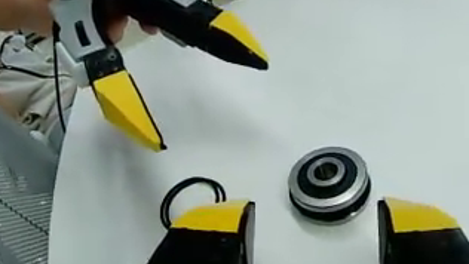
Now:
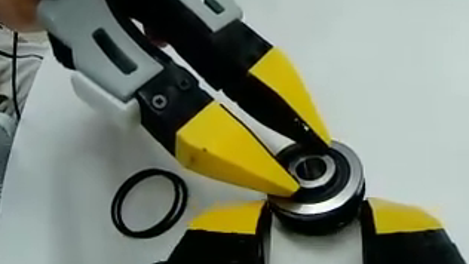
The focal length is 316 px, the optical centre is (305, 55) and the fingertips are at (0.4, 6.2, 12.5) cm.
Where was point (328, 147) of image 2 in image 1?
[339, 153]
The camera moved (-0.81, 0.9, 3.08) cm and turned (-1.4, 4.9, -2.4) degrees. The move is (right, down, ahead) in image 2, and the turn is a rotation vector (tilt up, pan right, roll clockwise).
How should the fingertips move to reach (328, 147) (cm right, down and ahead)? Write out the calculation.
Match in image 1: (339, 153)
Lens distortion: small
Corrected for the turn = (339, 153) rotated by (1.4, -4.9, 2.4) degrees = (308, 145)
Disparity in x = 308 - 328 = -20 px
Pixels from centre = 308 - 305 = 3 px
Depth = (focal length * move right - pixels from centre * move ahead) / disparity = (316 * (-0.81) - 3 * 3.08) / (-20) = (-255.96 - 9.24) / (-20) = -265.2 / (-20) = 13.3 cm
Right of the camera ~ 1.0 cm
Down from the camera ~ 4.0 cm
From the fingertips = (right, down, depth) - fingertips = (1.0, 4.0, 13.3) - (0.4, 6.2, 12.5) = (0.6, -2.2, 0.8) cm
Between the fingers? no
